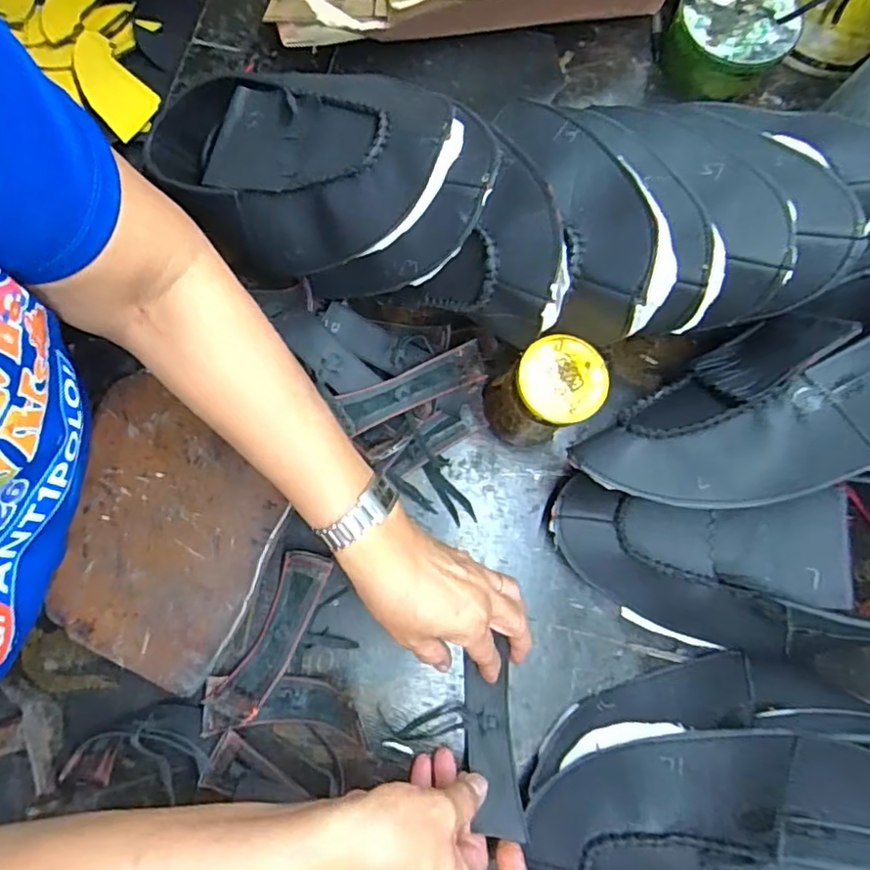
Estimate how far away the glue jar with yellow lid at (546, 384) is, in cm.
44.0
